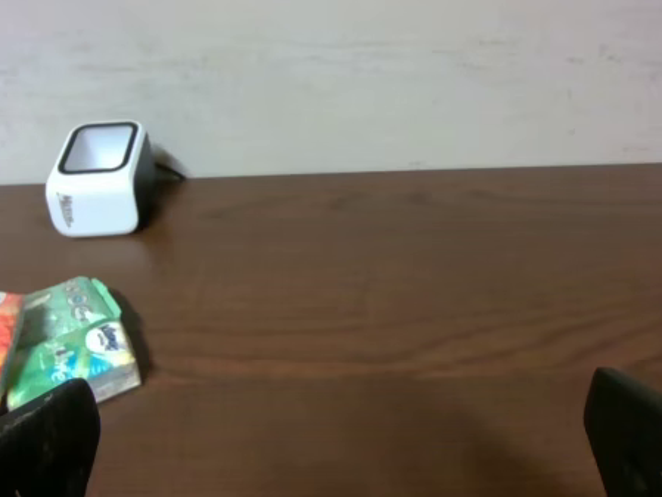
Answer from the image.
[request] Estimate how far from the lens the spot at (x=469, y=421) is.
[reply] About 0.282 m
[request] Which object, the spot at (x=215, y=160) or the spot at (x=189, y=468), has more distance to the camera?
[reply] The spot at (x=215, y=160)
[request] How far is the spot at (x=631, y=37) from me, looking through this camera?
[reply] About 0.527 m
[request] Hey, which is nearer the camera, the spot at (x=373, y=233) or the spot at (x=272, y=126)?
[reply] The spot at (x=373, y=233)
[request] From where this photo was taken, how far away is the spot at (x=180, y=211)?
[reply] About 0.535 m
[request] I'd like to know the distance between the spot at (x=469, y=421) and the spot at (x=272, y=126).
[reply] About 0.417 m
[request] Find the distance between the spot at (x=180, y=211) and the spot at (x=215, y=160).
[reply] About 0.099 m
